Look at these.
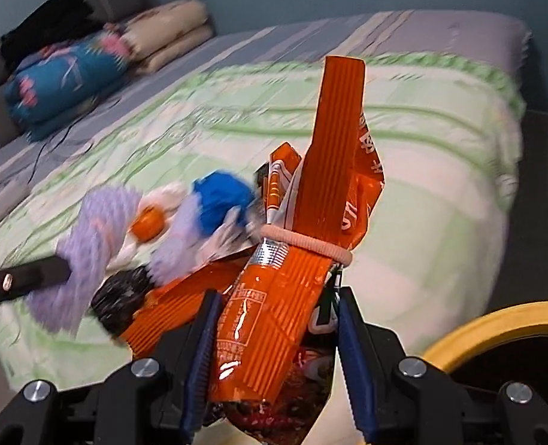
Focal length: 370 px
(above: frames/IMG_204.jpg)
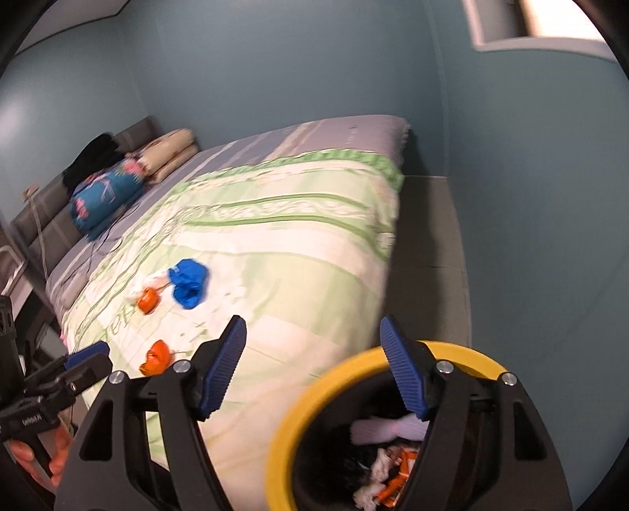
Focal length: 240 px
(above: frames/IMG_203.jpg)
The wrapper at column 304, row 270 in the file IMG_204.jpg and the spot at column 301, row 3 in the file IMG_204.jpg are 77.3 inches apart.
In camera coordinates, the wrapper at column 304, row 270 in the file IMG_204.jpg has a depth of 4.5 inches.
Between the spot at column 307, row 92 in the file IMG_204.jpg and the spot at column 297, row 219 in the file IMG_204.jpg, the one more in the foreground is the spot at column 297, row 219 in the file IMG_204.jpg.
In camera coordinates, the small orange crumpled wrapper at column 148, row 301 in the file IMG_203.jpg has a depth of 16.7 inches.
